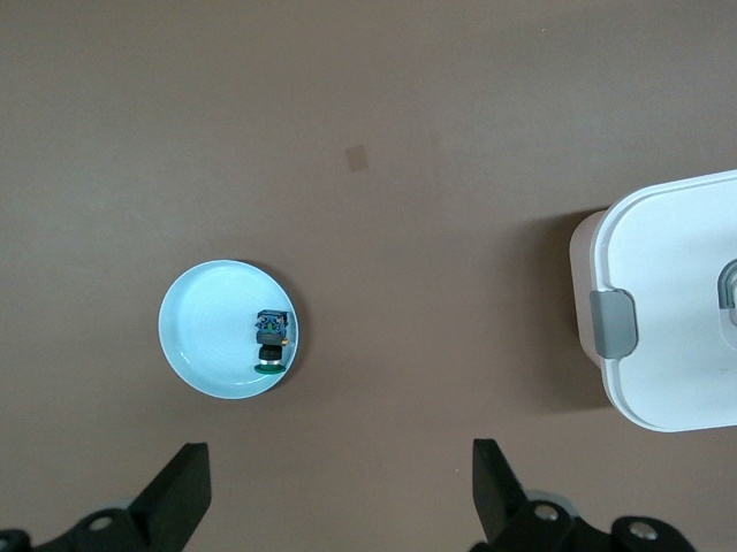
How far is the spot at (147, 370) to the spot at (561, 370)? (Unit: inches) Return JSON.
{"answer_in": 21.9}
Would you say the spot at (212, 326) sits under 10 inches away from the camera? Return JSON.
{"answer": false}
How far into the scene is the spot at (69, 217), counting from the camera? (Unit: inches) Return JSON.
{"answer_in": 23.1}
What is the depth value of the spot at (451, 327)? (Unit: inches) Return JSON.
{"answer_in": 22.8}
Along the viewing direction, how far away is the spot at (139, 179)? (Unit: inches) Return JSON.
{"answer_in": 22.7}
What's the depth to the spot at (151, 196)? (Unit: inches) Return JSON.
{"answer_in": 22.7}
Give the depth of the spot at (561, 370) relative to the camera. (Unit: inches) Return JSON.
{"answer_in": 22.7}
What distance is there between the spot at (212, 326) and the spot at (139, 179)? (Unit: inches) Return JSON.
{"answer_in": 8.3}
